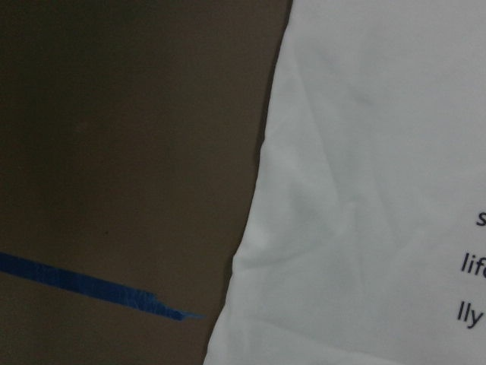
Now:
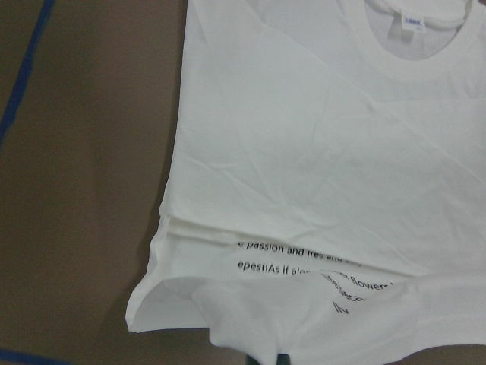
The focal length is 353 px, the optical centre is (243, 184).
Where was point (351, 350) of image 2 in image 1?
out of view
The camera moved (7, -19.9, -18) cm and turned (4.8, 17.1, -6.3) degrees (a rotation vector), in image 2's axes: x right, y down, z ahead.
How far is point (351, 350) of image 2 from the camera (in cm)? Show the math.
Same point in image 1: out of view, so can't triangulate
Estimated depth ≈ 16.5 cm
